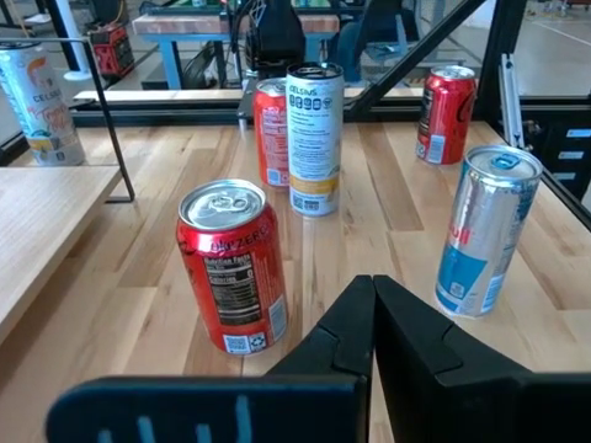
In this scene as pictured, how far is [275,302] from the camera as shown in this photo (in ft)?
0.94

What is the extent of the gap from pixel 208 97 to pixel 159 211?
364mm

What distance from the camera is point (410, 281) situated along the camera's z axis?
14.34 inches

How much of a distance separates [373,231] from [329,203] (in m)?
0.06

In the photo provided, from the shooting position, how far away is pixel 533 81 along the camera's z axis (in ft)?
9.46

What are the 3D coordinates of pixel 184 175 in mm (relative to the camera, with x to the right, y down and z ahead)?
(-147, -62, 552)

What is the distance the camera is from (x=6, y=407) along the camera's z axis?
11.48 inches

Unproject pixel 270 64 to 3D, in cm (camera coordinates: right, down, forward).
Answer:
(-3.7, -23.8, 61.2)

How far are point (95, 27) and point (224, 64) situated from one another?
194.4cm

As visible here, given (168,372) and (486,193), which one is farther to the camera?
(168,372)

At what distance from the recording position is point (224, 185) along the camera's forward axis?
0.27 m

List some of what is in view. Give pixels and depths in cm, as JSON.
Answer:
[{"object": "can", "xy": [313, 123], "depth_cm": 39.0}]

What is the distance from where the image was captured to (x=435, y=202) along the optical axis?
18.44 inches

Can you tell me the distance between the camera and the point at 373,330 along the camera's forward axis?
78 mm

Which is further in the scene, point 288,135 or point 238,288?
point 288,135

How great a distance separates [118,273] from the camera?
398 mm

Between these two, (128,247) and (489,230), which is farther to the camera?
(128,247)

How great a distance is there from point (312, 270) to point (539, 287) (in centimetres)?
21.4
